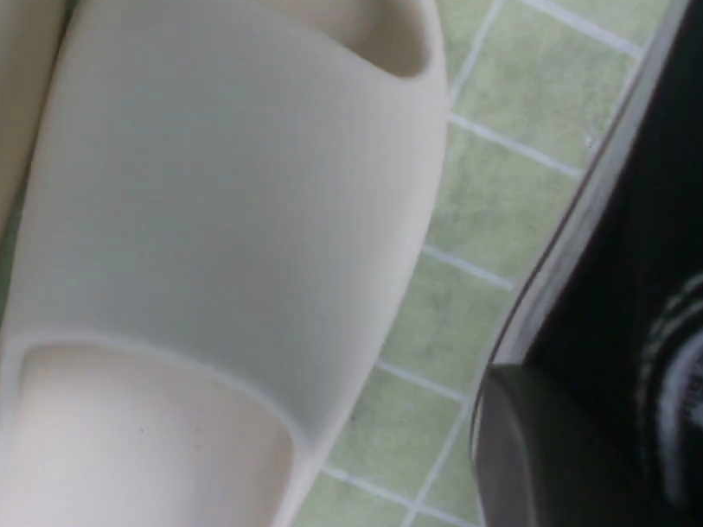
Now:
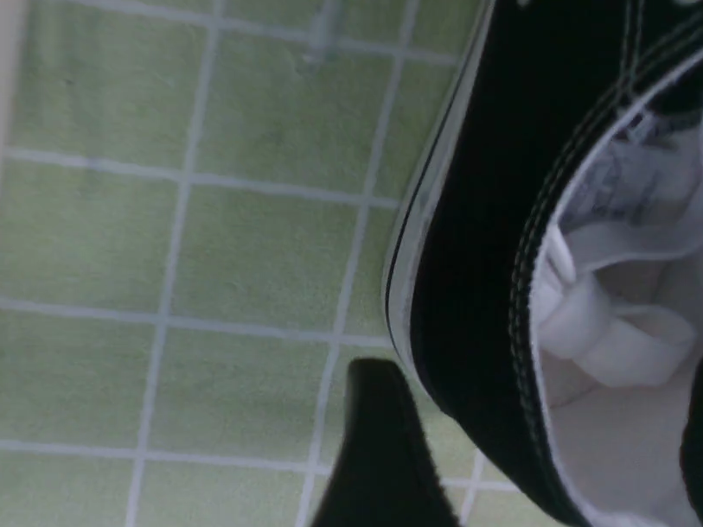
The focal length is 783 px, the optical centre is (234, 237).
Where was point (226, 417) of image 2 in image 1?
out of view
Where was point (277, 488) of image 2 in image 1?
out of view
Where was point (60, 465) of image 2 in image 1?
out of view
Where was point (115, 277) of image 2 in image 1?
out of view
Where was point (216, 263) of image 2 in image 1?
out of view
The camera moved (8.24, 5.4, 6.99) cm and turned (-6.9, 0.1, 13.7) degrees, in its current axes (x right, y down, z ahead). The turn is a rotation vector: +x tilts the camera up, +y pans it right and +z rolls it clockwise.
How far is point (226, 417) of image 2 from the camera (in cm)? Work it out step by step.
Same point in image 1: out of view, so can't triangulate
Depth by eye ≈ 21.8 cm
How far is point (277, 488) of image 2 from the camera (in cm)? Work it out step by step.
Same point in image 1: out of view, so can't triangulate
Depth by eye ≈ 22.5 cm
